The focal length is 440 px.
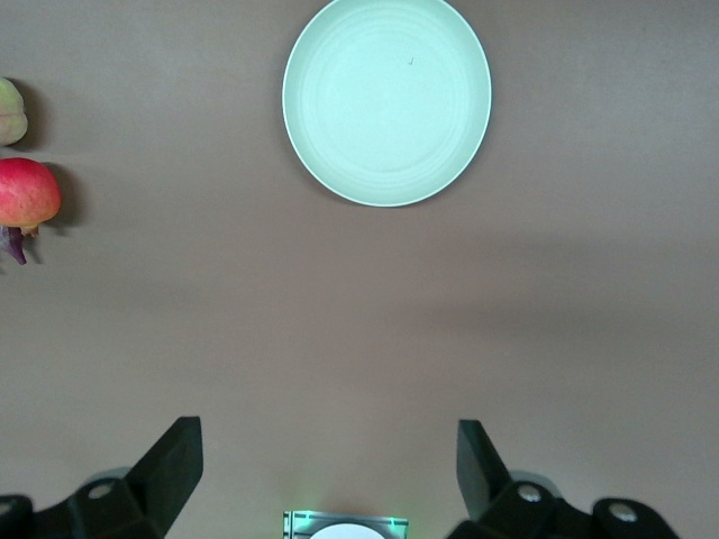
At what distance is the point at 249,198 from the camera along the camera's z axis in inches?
20.75

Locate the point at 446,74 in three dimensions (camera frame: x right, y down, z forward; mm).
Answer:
(93, -217, 476)

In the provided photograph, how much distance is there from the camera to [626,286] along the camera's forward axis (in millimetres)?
550

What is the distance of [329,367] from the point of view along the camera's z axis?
1.955 ft

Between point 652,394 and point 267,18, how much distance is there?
68.4 cm

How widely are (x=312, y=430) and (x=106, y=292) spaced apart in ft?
1.118

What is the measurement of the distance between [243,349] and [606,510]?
21.37 inches

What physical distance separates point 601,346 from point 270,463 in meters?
0.500

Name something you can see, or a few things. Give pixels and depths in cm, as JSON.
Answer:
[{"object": "pomegranate", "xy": [28, 193], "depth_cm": 47.5}, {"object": "mint plate", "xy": [387, 101], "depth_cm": 48.7}]

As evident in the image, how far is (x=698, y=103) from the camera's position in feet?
1.586

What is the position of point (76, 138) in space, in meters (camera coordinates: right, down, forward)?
(-0.338, -0.157, 0.511)

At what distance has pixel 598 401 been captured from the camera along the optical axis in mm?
601

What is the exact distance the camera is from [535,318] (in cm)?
56.6

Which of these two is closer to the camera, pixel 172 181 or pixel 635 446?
pixel 172 181

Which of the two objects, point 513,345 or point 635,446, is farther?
point 635,446

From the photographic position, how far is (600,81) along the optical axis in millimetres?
478

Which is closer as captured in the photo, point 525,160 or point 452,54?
point 452,54

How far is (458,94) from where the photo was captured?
0.481m
